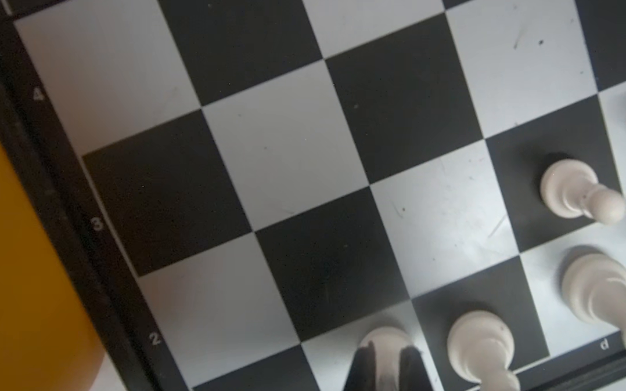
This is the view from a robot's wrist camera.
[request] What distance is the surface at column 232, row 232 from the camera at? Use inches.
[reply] Roughly 4.8 inches.
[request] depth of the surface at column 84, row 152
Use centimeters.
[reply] Roughly 12.0 centimeters.
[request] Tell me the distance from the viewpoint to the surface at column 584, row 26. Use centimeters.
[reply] Roughly 9.4 centimeters.
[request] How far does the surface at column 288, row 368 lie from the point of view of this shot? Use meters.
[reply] Roughly 0.129 meters.
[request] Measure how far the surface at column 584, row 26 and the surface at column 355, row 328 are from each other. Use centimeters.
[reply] Roughly 10.7 centimeters.
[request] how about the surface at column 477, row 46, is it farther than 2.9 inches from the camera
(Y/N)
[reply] Y.
